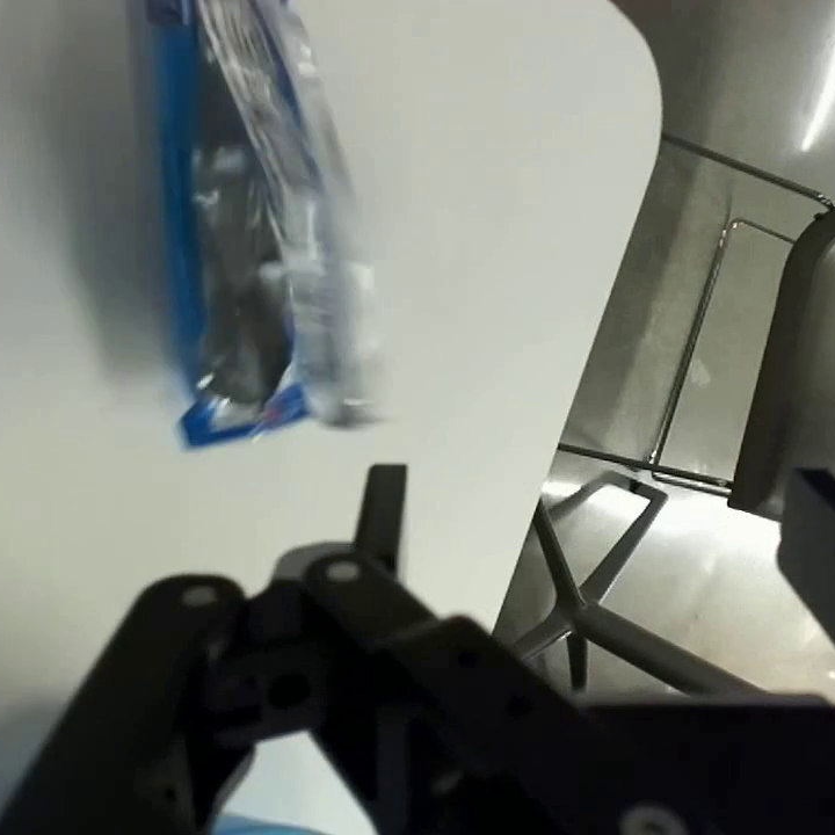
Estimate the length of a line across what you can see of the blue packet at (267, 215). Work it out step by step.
Physical size: about 5.5 cm
Edge pixels: (165, 224), (352, 208)
Size in the image = sqrt((352 - 165)^2 + (224 - 208)^2) = 188 px
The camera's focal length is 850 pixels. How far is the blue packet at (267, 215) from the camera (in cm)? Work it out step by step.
Depth = focal length * physical size / size in the image = 850 * 5.5 / 188 = 24.9 cm
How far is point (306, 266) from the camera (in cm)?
25.1
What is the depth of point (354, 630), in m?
0.10
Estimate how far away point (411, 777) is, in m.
0.10
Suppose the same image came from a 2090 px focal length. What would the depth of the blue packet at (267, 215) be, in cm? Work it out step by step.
Depth = focal length * physical size / size in the image = 2090 * 5.5 / 188 = 61.1 cm
